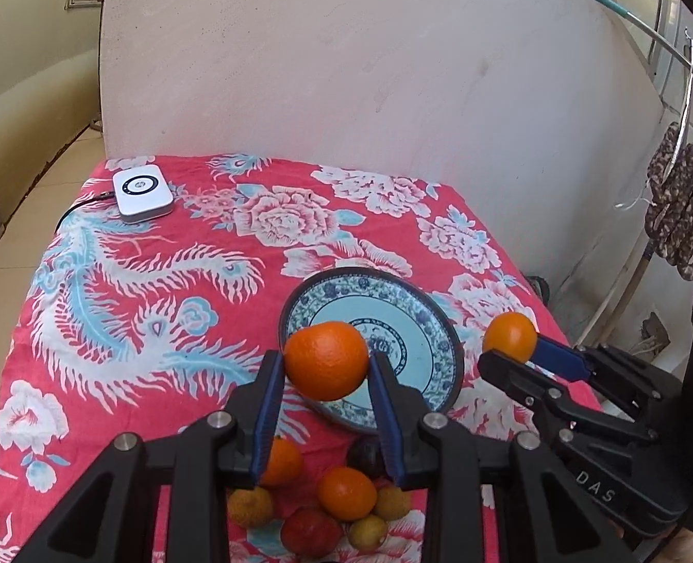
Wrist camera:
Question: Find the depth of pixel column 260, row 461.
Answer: about 70 mm

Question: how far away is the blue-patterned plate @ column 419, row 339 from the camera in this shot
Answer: about 258 mm

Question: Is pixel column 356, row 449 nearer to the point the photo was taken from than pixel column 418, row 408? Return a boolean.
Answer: false

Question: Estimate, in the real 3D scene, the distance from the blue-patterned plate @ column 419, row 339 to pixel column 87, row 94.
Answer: about 2259 mm

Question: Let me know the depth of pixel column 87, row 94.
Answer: about 1201 mm

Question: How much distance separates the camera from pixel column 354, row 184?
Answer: about 426 mm

